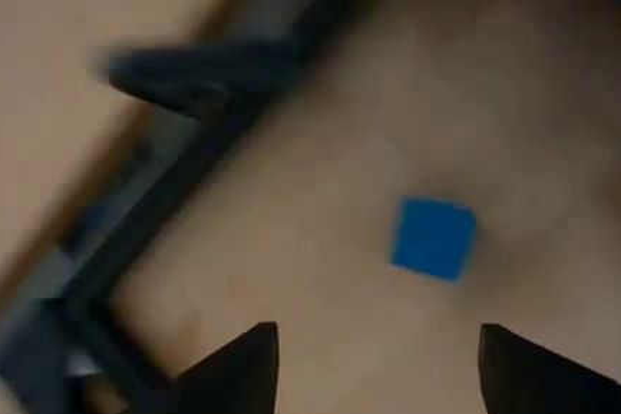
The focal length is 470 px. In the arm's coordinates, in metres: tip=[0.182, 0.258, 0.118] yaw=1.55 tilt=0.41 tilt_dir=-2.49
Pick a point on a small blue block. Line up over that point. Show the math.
Small blue block: at (433, 238)
Spot straight below the gripper: (427, 295)
Gap right in the image ≈ 0.004 m
Gap up in the image ≈ 0.026 m
Image right, in the arm's axes = (cos(yaw), sin(yaw)) = (cos(1.55), sin(1.55)) = (0.021, 1.000)
Image up, in the arm's axes = (-sin(yaw), cos(yaw)) = (-1.000, 0.021)
Move = gap right × image right + gap up × image up = 0.004 × (0.021, 1.000) + 0.026 × (-1.000, 0.021) = (-0.026, 0.005) m
Goal = tip + move = (0.182, 0.258) + (-0.026, 0.005) = (0.156, 0.263) m
Distance to move = √((-0.026)² + 0.005²) = 0.026 m
Already lined up (within 0.02 m)? 0.026 ≥ 0.02, so no
